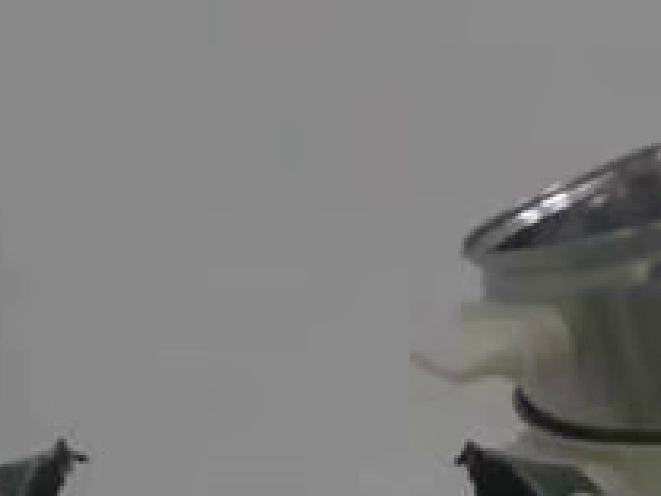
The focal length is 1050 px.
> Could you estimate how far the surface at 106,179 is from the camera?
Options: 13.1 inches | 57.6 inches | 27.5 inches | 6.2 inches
27.5 inches
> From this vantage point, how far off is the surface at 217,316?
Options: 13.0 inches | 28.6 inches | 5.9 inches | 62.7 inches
28.6 inches
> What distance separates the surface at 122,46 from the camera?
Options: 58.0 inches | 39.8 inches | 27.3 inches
27.3 inches
